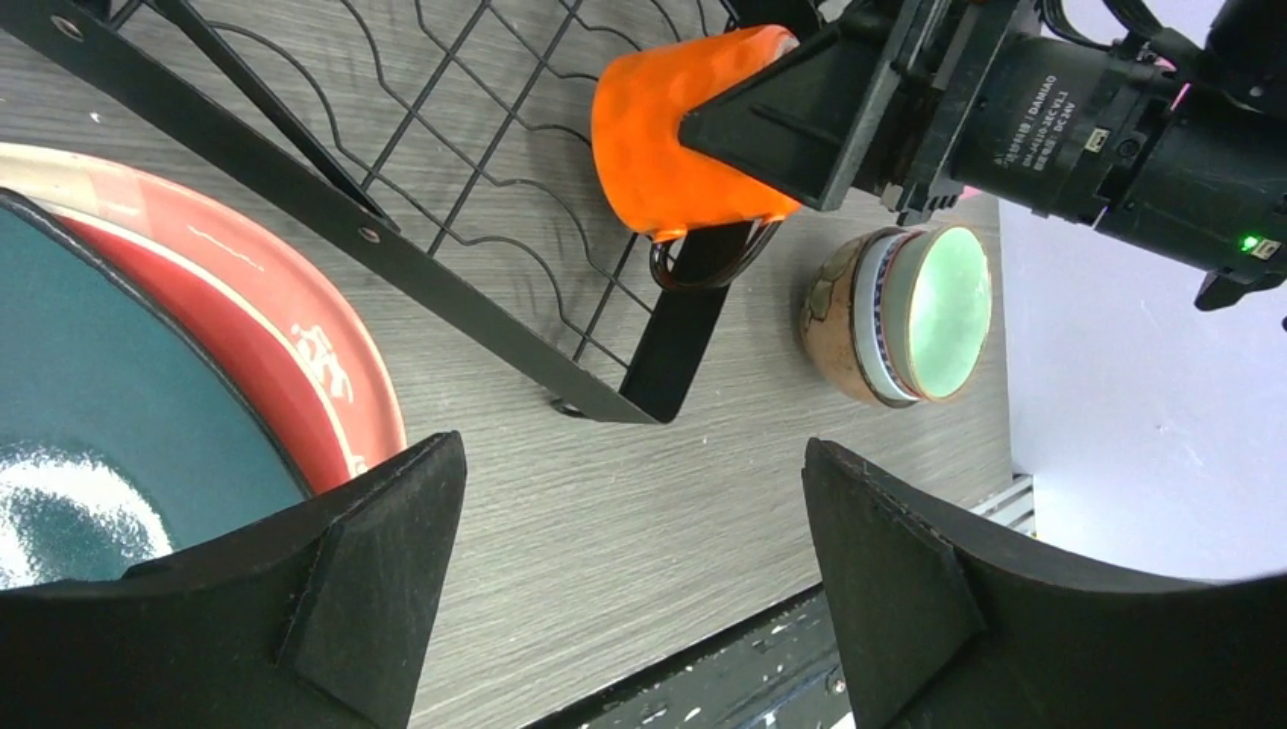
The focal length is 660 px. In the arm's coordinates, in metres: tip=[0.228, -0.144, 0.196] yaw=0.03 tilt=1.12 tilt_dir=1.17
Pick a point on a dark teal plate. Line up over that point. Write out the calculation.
Dark teal plate: pixel (144, 467)
Where the gripper would land: (363, 435)
Error right in the picture ≈ -0.082 m
Error up in the picture ≈ -0.008 m
Picture right, in the arm's axes = (cos(yaw), sin(yaw)) = (cos(0.03), sin(0.03)) = (1.000, 0.030)
Picture up, in the arm's axes = (-sin(yaw), cos(yaw)) = (-0.030, 1.000)
Move = error right × picture right + error up × picture up = -0.082 × (1.000, 0.030) + (-0.008) × (-0.030, 1.000) = (-0.082, -0.010) m
Target = tip + move = (0.228, -0.144) + (-0.082, -0.010) = (0.146, -0.154) m
Distance to move = √((-0.082)² + (-0.010)²) = 0.083 m
Lined up before the move (within 0.02 m)? 0.083 ≥ 0.02, so no
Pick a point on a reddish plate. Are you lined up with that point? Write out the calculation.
Reddish plate: pixel (248, 295)
Where the gripper would land: (363, 435)
Error right in the picture ≈ -0.056 m
Error up in the picture ≈ 0.047 m
Picture right, in the arm's axes = (cos(yaw), sin(yaw)) = (cos(0.03), sin(0.03)) = (1.000, 0.030)
Picture up, in the arm's axes = (-sin(yaw), cos(yaw)) = (-0.030, 1.000)
Move = error right × picture right + error up × picture up = -0.056 × (1.000, 0.030) + 0.047 × (-0.030, 1.000) = (-0.057, 0.045) m
Target = tip + move = (0.228, -0.144) + (-0.057, 0.045) = (0.171, -0.099) m
Distance to move = √((-0.057)² + 0.045²) = 0.073 m
Lined up (within 0.02 m)? 0.073 ≥ 0.02, so no
